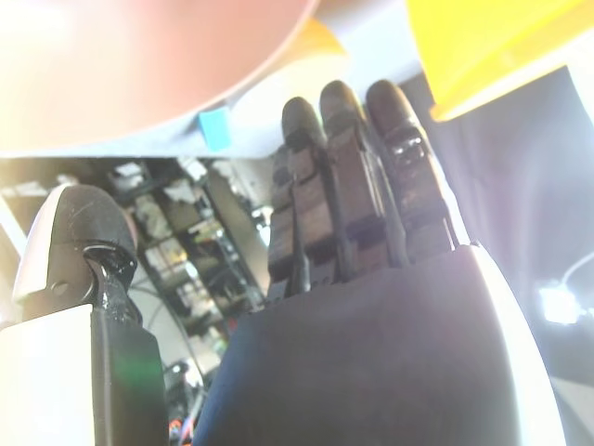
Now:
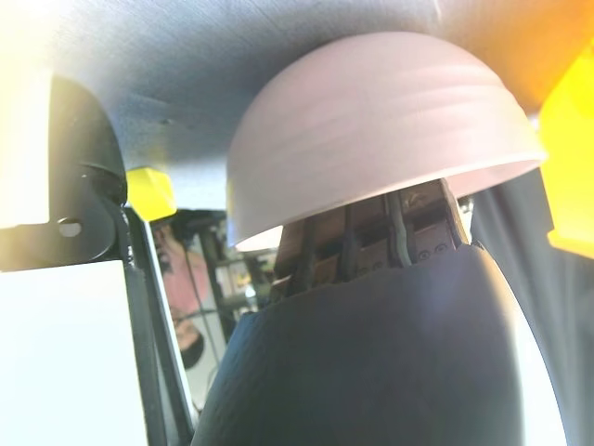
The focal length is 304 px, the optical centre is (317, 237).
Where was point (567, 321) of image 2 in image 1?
[479, 218]
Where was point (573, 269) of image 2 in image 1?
[477, 169]
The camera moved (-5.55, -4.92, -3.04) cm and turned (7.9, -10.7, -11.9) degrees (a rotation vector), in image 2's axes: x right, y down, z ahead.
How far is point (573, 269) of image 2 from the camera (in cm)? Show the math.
In image 1: (477, 169)
Lens distortion: small
Corrected for the turn = (477, 169) rotated by (-7.9, 10.7, 11.9) degrees = (563, 250)
Parallax in y = 250 − 269 = -19 px
Pixels from centre = 250 − 237 = 13 px
Depth = (focal length × move down − pixels from centre × move ahead) ÷ parallax = (304 × (-4.92) − 13 × (-3.04)) ÷ (-19) = (-1495.68 − (-39.52)) ÷ (-19) = -1456.16 ÷ (-19) = 76.6 cm
